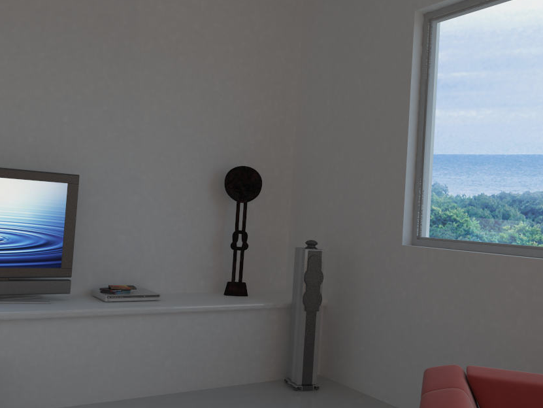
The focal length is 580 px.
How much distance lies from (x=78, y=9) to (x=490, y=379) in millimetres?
3897

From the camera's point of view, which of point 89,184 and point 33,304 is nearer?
point 33,304

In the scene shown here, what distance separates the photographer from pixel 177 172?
16.3ft

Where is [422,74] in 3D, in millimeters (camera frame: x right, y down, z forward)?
(1167, -998, 4437)

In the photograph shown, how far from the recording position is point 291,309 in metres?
4.92

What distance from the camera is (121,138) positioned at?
4.70 metres

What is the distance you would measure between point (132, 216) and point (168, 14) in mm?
1726

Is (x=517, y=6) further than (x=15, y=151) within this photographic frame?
No

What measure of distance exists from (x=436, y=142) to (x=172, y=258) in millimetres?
2368

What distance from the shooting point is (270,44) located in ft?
18.0

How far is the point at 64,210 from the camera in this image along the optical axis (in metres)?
4.24

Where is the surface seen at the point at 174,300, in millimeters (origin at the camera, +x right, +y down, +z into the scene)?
(-756, 754, 4572)

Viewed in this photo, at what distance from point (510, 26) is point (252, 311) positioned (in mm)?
2845

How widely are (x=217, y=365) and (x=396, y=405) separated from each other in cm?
139

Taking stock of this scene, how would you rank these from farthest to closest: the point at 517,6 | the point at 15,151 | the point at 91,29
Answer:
the point at 91,29, the point at 15,151, the point at 517,6

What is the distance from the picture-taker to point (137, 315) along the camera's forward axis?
4182mm

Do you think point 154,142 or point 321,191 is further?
point 321,191

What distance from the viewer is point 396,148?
4480 mm

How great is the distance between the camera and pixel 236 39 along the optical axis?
5274 millimetres

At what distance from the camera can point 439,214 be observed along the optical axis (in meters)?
4.25

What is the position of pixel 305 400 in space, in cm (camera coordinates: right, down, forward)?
(25, 147, 435)

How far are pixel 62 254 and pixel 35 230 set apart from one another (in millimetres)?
253

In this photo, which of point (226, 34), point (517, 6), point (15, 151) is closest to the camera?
point (517, 6)
